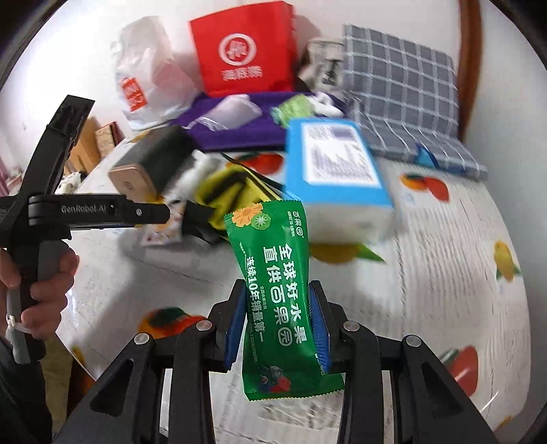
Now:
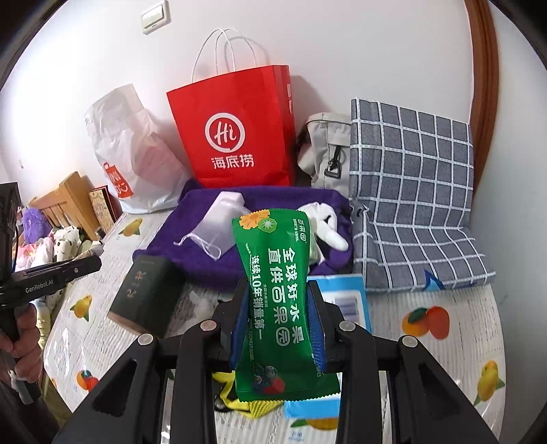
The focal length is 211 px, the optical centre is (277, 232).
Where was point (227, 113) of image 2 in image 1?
[241, 33]
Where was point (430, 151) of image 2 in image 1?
[414, 68]
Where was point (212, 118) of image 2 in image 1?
[227, 37]
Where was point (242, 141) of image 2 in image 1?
[252, 56]
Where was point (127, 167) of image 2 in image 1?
[146, 77]
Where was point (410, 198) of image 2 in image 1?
[399, 100]
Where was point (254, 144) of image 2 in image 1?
[262, 59]
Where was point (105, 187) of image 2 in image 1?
[112, 123]
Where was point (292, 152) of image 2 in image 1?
[294, 70]
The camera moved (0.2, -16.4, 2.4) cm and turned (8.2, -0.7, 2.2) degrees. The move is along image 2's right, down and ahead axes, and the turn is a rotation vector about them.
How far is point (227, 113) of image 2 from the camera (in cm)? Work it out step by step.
In image 1: (241, 33)
Lens distortion: too large to triangulate
Depth ≈ 33.5 cm
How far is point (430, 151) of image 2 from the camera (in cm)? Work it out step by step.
In image 1: (414, 68)
Lens distortion: too large to triangulate
Depth ≈ 27.5 cm
